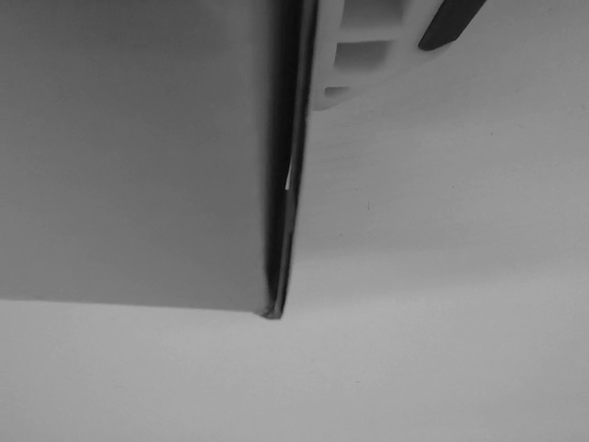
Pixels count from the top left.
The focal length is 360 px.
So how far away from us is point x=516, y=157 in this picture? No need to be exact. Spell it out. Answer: Five inches
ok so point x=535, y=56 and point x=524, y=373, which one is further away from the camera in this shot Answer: Point x=524, y=373
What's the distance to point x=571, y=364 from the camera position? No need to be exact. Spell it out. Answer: Eight inches
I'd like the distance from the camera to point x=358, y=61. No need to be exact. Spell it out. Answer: Three inches
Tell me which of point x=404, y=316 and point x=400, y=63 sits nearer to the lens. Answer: Point x=400, y=63
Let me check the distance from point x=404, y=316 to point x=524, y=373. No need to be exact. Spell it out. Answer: Three inches
